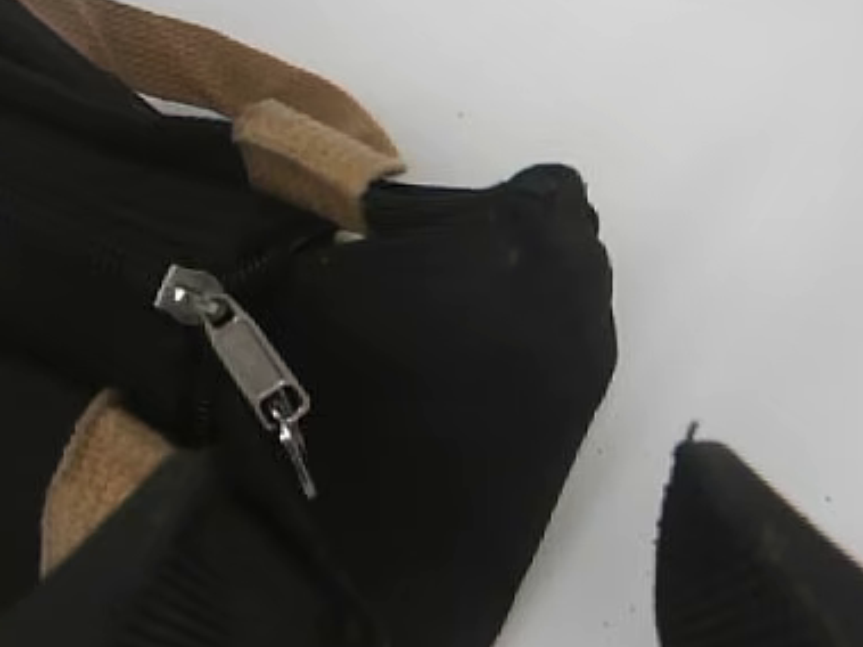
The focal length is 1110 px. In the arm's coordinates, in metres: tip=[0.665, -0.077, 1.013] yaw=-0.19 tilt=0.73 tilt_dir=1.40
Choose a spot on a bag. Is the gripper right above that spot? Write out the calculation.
Bag: pixel (14, 285)
Going straight down, the gripper lands at: (444, 612)
Gap right in the image ≈ -0.070 m
Gap up in the image ≈ 0.048 m
Image right, in the arm's axes = (cos(yaw), sin(yaw)) = (cos(-0.19), sin(-0.19)) = (0.982, -0.189)
Image up, in the arm's axes = (-sin(yaw), cos(yaw)) = (0.189, 0.982)
Move = gap right × image right + gap up × image up = -0.070 × (0.982, -0.189) + 0.048 × (0.189, 0.982) = (-0.060, 0.060) m
Goal = tip + move = (0.665, -0.077) + (-0.060, 0.060) = (0.605, -0.017) m
Distance to move = √((-0.060)² + 0.060²) = 0.085 m
Lined up (within 0.02 m)? 0.085 ≥ 0.02, so no
